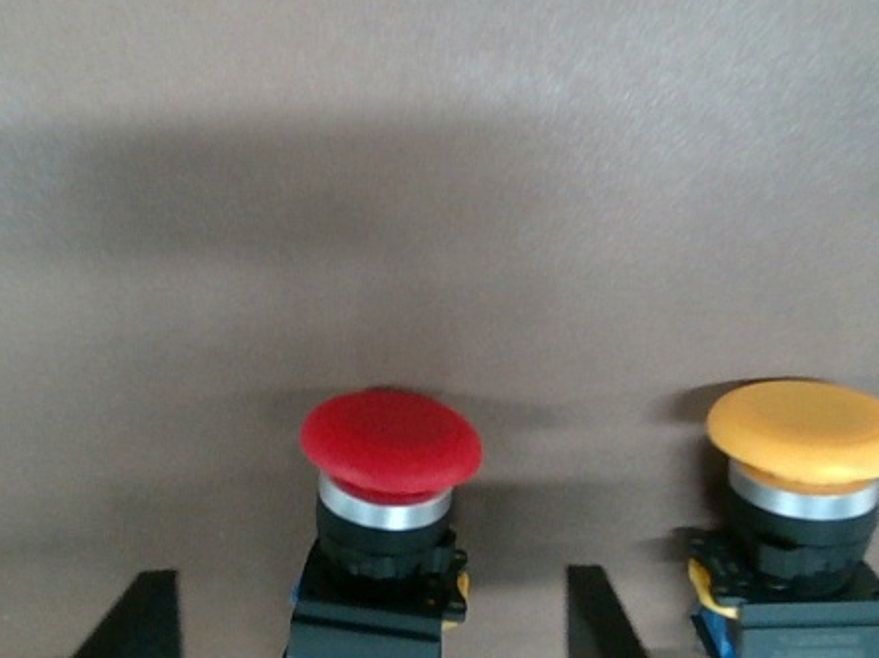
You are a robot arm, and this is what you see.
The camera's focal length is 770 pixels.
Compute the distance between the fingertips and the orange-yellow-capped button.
9.5 centimetres.

